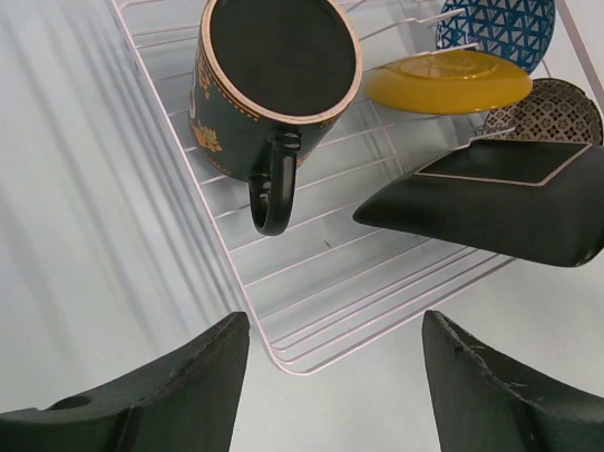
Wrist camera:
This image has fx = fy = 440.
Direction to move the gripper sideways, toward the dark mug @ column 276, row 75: left.
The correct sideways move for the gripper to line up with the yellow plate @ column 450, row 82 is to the right.
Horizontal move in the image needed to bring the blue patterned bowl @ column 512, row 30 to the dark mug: left.
